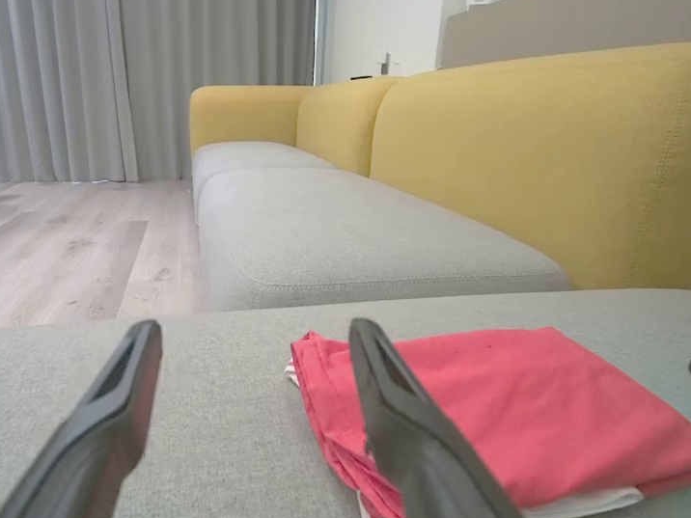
Query: Quick one: depth of point (x=650, y=15)? Report lengths in mm.
Result: 1119 mm.
Query: how far behind point (x=579, y=37), depth-wise, is point (x=295, y=3)? Report lengths in mm.
Result: 2170 mm.
Query: Who is nearer to the camera, point (x=690, y=477) or point (x=331, y=298)?
Result: Point (x=690, y=477).
Query: how far point (x=331, y=20) from point (x=650, y=15)
Report lengths in mm.
Result: 2464 mm.
Query: Quick one: depth of point (x=331, y=20)? Report lengths in mm.
Result: 3224 mm.
Query: Check: point (x=357, y=198) nearer than 2000 mm to camera? Write 1 for yes and 0 for no.
Result: 1
Query: what is distance between point (x=357, y=198) and point (x=331, y=298)
Report lengths in mm.
Result: 465 mm.
